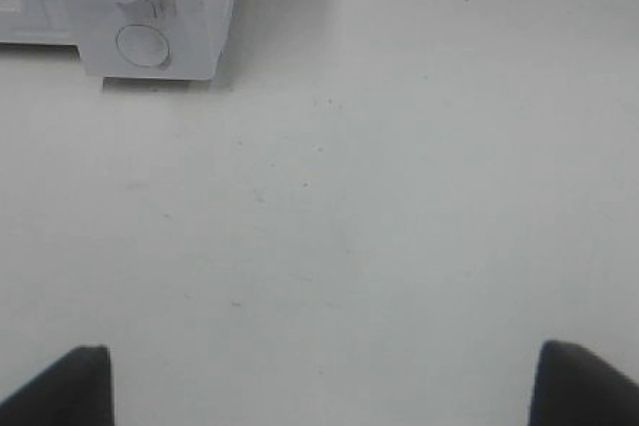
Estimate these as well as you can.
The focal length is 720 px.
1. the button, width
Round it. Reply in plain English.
4 centimetres or so.
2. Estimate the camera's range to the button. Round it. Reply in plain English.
The button sits about 50 centimetres away.
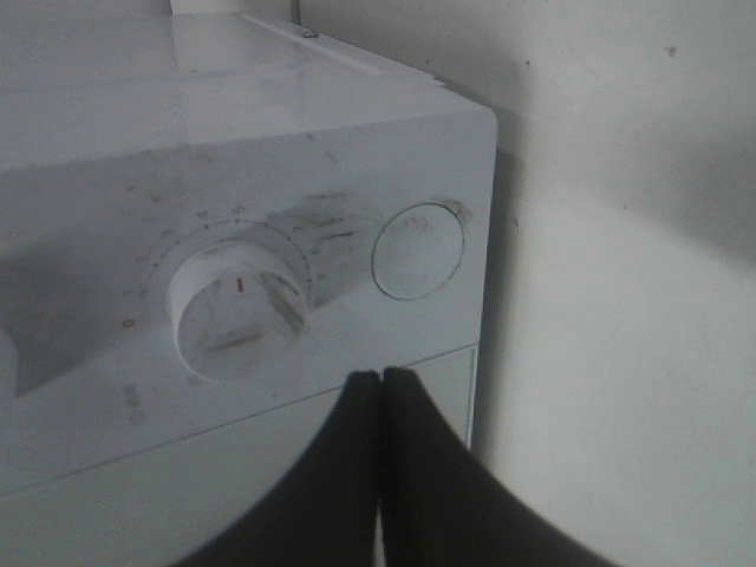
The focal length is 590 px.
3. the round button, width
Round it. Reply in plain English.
4 centimetres or so.
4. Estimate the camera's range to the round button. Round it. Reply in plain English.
The round button sits about 20 centimetres away.
